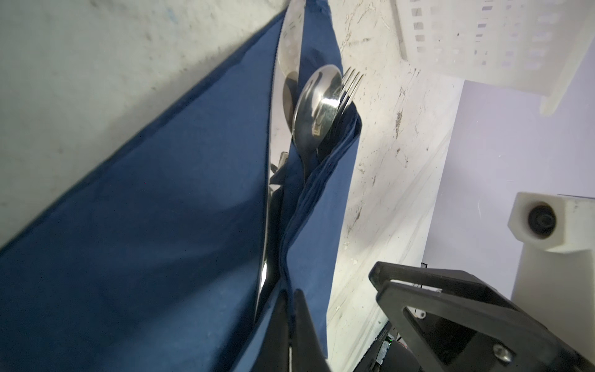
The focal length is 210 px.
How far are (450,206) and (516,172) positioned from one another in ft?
0.46

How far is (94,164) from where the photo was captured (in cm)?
6.2

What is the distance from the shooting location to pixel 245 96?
0.09m

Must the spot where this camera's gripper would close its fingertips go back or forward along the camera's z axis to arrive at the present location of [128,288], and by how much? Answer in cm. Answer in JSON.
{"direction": "back", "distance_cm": 2.1}

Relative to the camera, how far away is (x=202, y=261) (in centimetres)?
9.2

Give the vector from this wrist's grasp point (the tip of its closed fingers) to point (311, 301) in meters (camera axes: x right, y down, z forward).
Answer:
(0.013, 0.019, 0.038)

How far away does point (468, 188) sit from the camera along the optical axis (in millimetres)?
513

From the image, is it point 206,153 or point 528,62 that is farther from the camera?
point 528,62

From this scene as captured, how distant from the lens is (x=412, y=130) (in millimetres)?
272

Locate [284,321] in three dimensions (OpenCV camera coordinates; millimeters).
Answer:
(-3, 46, 74)

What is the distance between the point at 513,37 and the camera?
0.424 feet

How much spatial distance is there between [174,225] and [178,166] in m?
0.02

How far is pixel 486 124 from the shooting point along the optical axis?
47.9 cm

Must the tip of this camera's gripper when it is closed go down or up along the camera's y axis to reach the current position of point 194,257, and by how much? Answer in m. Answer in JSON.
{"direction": "up", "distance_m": 0.022}

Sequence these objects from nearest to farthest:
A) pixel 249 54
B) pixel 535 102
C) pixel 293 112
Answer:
1. pixel 249 54
2. pixel 293 112
3. pixel 535 102

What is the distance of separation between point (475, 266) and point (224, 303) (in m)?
0.67

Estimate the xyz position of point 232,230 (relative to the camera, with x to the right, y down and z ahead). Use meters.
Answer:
(-0.028, 0.021, 0.099)

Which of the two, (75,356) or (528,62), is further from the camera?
(528,62)

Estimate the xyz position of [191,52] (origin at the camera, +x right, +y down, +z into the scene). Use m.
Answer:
(-0.036, -0.043, 0.074)

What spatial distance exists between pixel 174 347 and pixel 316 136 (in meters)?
0.12

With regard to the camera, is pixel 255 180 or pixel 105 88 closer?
pixel 105 88

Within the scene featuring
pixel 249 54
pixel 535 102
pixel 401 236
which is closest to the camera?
pixel 249 54

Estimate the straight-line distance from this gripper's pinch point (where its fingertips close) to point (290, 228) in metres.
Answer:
0.03

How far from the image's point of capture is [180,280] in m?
0.09

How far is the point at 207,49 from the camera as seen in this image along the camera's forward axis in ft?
0.25

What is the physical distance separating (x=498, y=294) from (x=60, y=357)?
0.23 meters

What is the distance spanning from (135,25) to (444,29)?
19.1 cm
